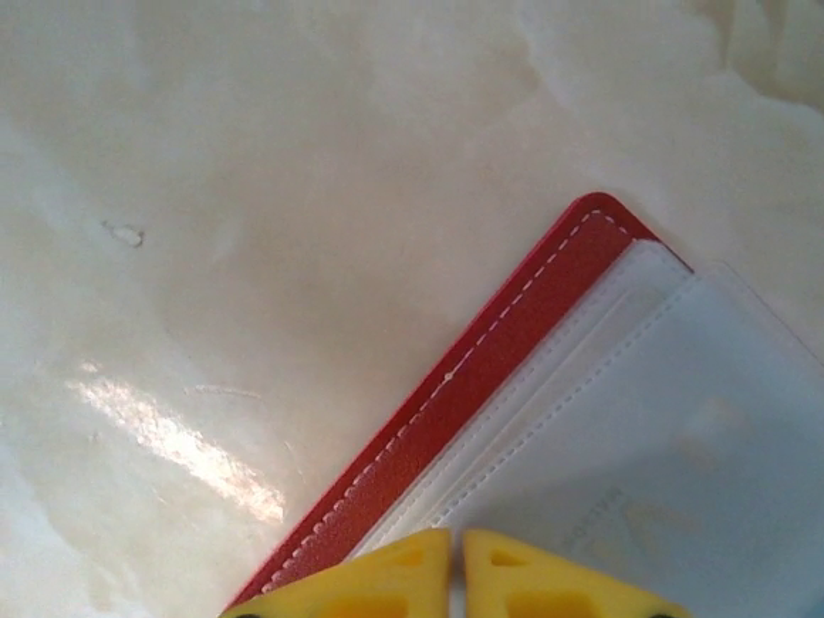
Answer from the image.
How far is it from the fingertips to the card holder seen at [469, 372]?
3.1cm
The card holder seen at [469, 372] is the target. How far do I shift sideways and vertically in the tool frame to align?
right by 0.2cm; up by 2.5cm
